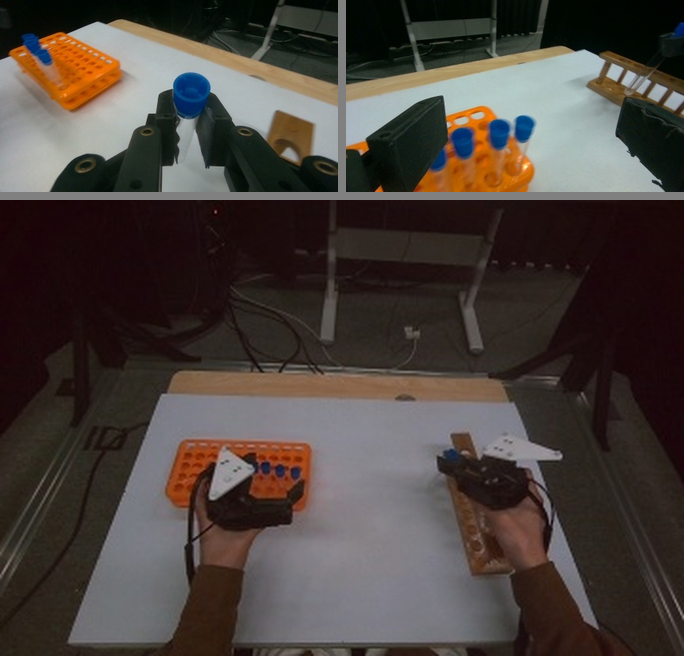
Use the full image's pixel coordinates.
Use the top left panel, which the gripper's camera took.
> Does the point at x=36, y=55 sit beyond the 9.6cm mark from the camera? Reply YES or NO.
YES
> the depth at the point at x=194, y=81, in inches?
3.3in
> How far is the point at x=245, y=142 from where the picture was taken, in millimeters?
65mm
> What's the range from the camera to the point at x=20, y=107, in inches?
12.6in
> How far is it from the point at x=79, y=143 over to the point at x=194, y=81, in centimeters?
24.5cm
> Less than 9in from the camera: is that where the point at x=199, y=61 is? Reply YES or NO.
NO
